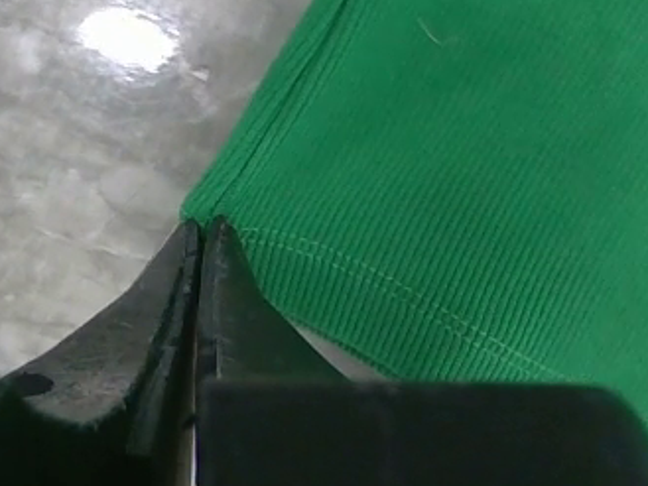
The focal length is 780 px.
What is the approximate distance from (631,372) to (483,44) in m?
0.07

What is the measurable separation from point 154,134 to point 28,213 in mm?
33

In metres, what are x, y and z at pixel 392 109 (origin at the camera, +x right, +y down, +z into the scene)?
(0.013, -0.025, 0.146)

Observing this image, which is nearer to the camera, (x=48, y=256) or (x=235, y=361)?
(x=235, y=361)

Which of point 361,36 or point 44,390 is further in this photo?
point 361,36

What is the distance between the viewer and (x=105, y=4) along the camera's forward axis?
140 millimetres

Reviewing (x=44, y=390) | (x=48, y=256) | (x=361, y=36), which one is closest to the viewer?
(x=44, y=390)

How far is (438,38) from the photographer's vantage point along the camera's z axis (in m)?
0.14

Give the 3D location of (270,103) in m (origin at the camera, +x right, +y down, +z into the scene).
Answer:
(-0.010, -0.027, 0.146)

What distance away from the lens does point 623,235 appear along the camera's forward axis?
0.16 meters

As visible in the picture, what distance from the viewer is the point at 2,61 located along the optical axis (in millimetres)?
145

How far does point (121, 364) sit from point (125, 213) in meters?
0.08

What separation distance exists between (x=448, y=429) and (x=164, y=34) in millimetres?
124

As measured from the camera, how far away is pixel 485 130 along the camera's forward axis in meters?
0.15

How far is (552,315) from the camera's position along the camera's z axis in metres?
0.16

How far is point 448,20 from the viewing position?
0.14 m

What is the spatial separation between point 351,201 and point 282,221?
1.4 centimetres

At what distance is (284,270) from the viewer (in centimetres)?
15.5

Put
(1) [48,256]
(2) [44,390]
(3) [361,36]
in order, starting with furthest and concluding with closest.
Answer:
(1) [48,256] → (3) [361,36] → (2) [44,390]

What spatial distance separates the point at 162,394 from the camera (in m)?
0.08

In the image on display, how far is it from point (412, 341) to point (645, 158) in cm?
5.6

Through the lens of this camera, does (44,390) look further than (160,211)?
No

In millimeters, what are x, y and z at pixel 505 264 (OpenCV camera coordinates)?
(35, 4, 157)
